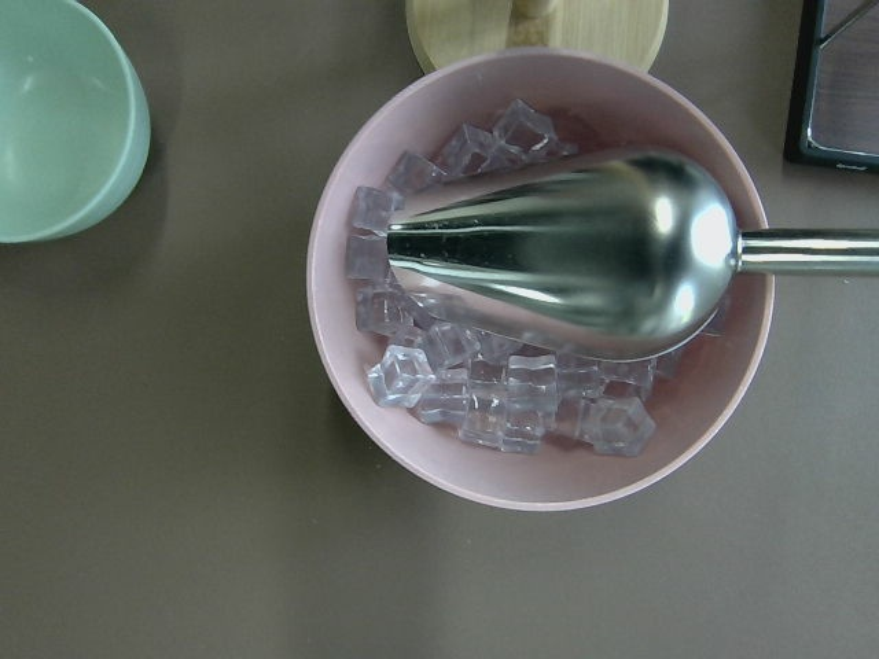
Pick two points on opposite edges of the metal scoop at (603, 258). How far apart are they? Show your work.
Real size ≈ 17.3 cm
Edges: (402, 285), (816, 230)
Apparent size = sqrt((816 - 402)^2 + (285 - 230)^2) = 418 px
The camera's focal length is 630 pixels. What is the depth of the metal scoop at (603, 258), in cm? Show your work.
Depth = focal length * real size / apparent size = 630 * 17.3 / 418 = 26.1 cm
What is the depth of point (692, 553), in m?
0.359
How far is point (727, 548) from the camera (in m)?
0.359
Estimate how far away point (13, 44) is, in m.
0.356
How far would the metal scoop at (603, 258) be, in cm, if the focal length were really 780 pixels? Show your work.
Depth = focal length * real size / apparent size = 780 * 17.3 / 418 = 32.3 cm
